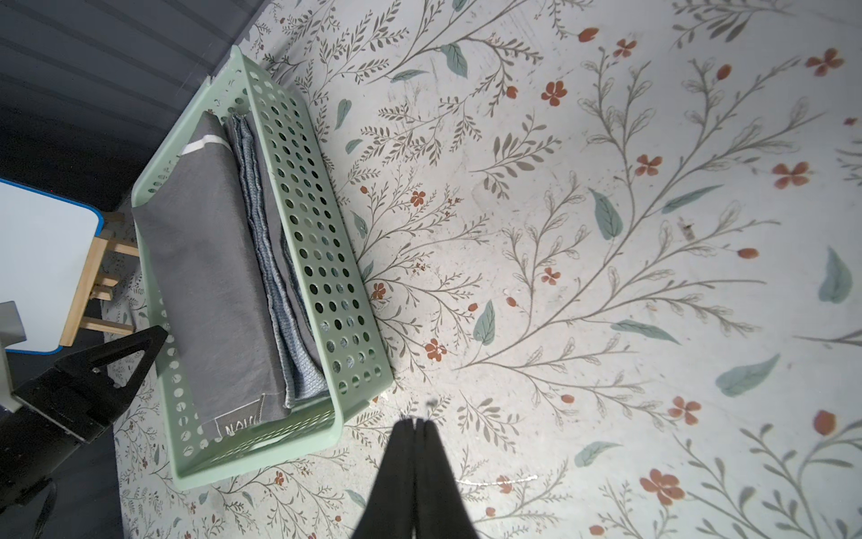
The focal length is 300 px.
[request] For alignment with the pale mint-green perforated plastic basket at (339,294), would you move the gripper left or right?
[reply] left
[request] Guess how far the pale mint-green perforated plastic basket at (339,294) is from the lens. (Unit: centimetres) Just the number.
[reply] 26.9
